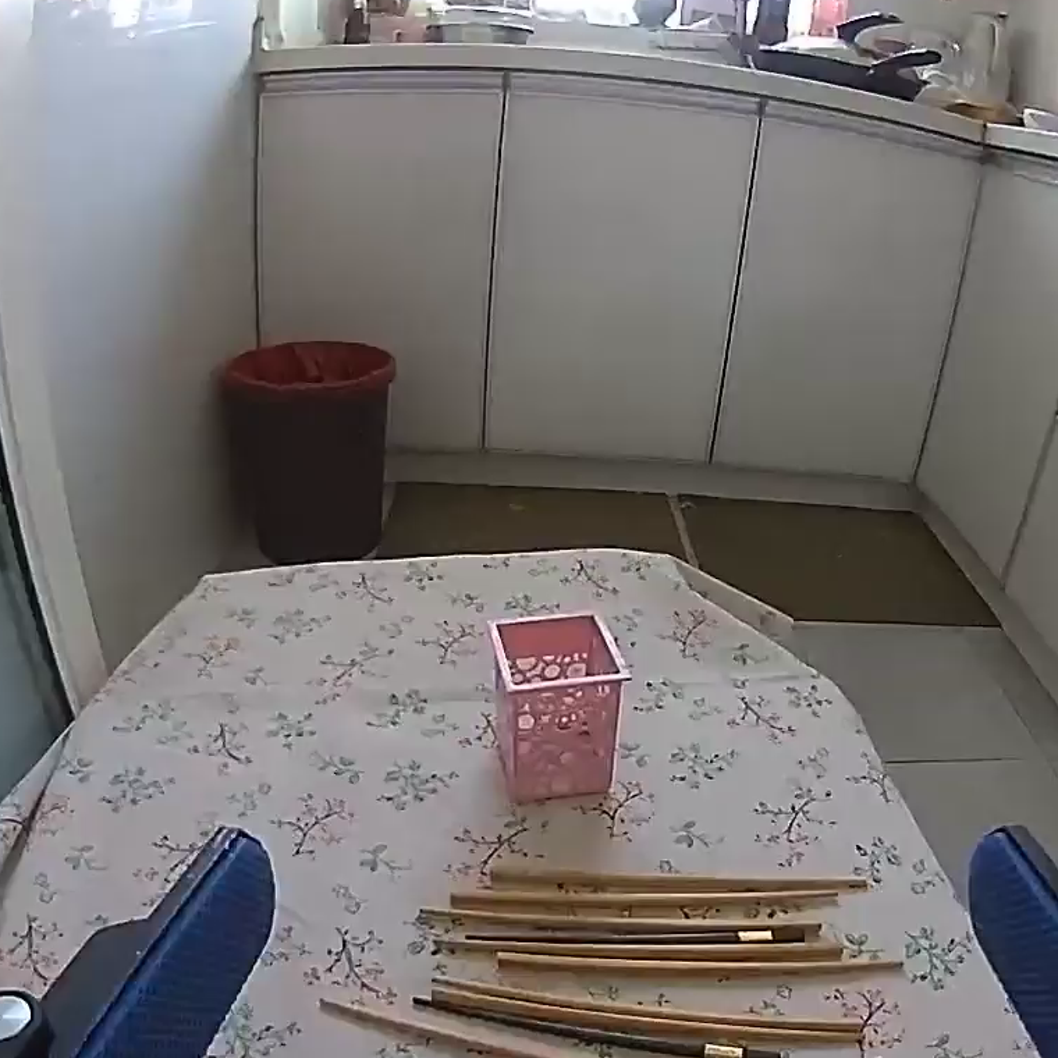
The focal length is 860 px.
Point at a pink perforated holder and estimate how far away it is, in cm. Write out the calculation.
Pixel: (560, 742)
Endpoints: (555, 616), (567, 795)
Size in pixels = √((567 − 555)² + (795 − 616)²) = 179 px
Actual size ≈ 12.1 cm
Distance = focal length × actual size / size in pixels = 860 × 12.1 / 179 = 58.1 cm
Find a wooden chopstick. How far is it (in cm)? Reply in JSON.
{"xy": [436, 1030], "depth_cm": 40.6}
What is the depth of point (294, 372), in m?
1.29
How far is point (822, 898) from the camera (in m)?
0.52
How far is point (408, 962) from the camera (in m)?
0.45
